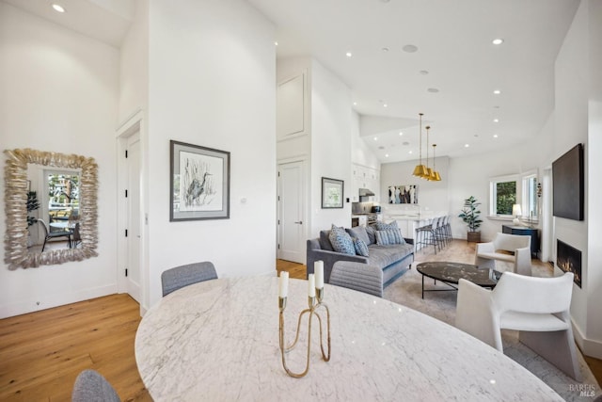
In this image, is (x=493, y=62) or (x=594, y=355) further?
(x=493, y=62)

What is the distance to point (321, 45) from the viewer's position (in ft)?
15.5

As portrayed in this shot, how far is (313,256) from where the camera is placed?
391cm

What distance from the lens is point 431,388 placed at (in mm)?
812

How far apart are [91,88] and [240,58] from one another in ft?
6.89

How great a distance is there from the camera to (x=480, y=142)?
7852 mm

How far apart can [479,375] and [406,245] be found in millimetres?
4393

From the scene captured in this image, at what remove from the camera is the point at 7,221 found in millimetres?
2953

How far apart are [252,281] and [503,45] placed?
4453 mm

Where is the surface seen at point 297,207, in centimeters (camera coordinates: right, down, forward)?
(-7, 14, 542)

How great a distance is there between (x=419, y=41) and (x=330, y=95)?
2.22 metres

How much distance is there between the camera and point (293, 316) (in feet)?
4.36

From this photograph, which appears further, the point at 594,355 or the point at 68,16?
the point at 68,16

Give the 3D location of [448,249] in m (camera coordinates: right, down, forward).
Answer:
(4.24, 1.38, 7.36)

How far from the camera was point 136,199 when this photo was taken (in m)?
3.53

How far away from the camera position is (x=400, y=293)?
370cm

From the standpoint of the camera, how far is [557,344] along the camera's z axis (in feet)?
6.58

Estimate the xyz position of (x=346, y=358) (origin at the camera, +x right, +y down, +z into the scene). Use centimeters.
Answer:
(17, 60, 97)

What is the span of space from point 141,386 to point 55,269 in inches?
96.0

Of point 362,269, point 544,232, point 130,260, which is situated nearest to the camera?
point 362,269

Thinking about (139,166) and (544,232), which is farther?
(544,232)

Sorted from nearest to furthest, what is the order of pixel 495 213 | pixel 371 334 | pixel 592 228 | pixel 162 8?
pixel 371 334, pixel 592 228, pixel 162 8, pixel 495 213

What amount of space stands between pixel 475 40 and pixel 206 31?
3.66 metres
